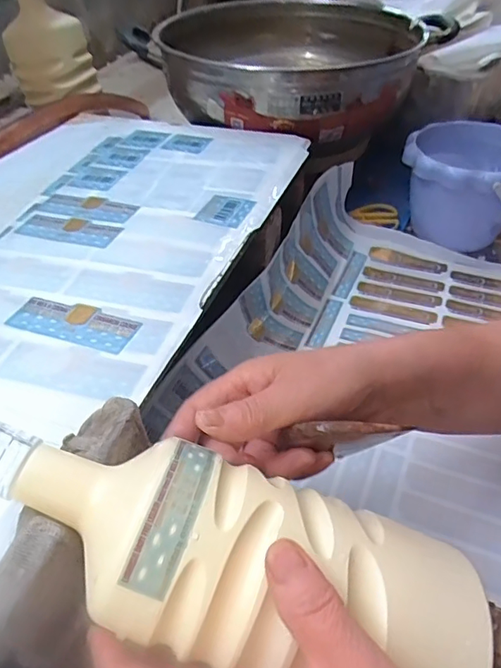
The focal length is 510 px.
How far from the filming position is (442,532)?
0.367 meters

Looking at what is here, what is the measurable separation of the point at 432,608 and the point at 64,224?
0.401 meters

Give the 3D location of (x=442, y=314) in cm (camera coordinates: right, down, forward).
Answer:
(20.6, -2.0, 54.7)

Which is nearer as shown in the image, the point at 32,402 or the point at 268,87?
the point at 32,402

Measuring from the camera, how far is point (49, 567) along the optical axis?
21.2cm

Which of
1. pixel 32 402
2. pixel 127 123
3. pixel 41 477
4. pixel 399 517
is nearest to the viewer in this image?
pixel 41 477

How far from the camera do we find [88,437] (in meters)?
0.252

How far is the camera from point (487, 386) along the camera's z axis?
0.312 m

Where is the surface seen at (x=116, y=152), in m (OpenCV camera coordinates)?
(-0.141, -0.190, 0.554)

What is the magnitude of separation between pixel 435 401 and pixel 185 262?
21.0 cm

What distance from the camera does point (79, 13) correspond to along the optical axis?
110.5 cm

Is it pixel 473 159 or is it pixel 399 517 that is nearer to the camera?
pixel 399 517

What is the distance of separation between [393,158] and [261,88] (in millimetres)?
345

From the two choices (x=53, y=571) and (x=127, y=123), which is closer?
(x=53, y=571)

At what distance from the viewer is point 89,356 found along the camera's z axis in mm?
334

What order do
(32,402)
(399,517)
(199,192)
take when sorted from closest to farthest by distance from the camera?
(32,402)
(399,517)
(199,192)

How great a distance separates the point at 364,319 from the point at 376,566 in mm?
352

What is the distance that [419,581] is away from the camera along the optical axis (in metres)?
0.227

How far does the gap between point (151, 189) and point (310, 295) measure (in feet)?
0.651

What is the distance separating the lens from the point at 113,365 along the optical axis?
1.073 feet

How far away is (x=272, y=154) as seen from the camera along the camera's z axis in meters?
0.525

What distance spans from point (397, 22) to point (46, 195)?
514mm

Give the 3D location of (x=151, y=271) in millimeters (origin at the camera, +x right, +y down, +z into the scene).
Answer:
(-76, -47, 398)
